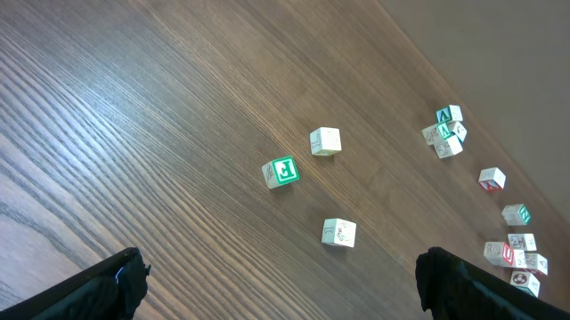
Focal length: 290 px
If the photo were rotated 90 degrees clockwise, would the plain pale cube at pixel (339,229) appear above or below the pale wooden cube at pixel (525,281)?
above

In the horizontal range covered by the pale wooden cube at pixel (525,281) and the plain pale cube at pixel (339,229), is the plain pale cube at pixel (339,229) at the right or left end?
left

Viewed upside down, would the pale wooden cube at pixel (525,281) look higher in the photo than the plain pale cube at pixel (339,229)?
yes

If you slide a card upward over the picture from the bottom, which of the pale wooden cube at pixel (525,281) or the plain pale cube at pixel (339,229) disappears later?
the plain pale cube

